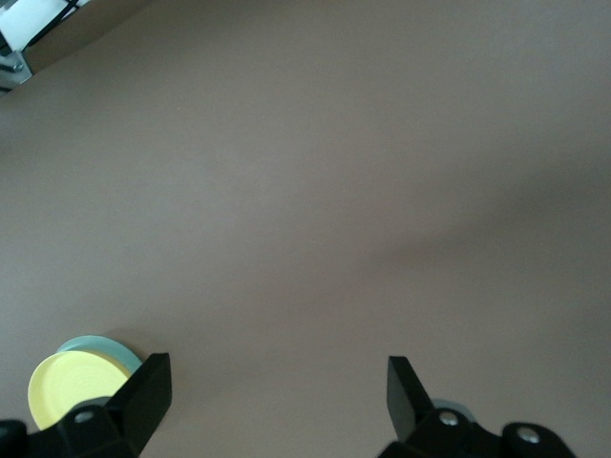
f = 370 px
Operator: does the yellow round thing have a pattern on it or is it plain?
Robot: it looks plain, with no pattern on it.
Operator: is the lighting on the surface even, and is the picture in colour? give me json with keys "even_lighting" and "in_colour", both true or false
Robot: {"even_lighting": false, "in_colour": true}
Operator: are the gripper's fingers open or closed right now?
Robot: the gripper is open, with its two fingers spread apart.
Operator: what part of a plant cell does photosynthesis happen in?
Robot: the chloroplasts
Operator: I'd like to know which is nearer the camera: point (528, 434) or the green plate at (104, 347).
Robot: point (528, 434)
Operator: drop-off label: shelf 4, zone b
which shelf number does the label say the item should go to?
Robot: it should go to shelf 4.
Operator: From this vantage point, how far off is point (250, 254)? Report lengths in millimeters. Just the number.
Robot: 519
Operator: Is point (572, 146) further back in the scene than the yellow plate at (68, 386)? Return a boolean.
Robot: false
